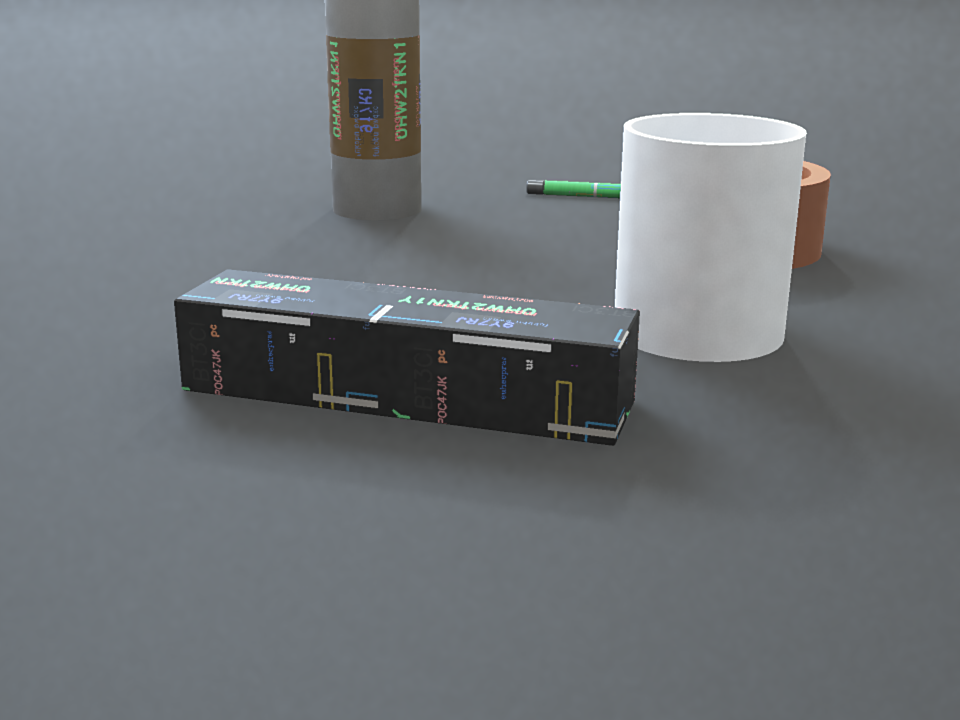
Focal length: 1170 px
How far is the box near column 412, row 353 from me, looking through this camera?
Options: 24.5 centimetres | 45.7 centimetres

45.7 centimetres

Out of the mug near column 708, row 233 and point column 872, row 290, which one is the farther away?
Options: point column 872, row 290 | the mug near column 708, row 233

point column 872, row 290

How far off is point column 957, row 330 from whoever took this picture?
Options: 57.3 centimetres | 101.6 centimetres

57.3 centimetres

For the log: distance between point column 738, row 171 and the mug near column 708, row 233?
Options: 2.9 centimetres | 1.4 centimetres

2.9 centimetres

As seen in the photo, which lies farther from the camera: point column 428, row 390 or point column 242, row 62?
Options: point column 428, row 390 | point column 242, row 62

point column 242, row 62

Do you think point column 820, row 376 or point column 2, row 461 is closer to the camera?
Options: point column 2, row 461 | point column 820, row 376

point column 2, row 461

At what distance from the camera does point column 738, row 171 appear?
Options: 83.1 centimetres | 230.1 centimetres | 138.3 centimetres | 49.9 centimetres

49.9 centimetres

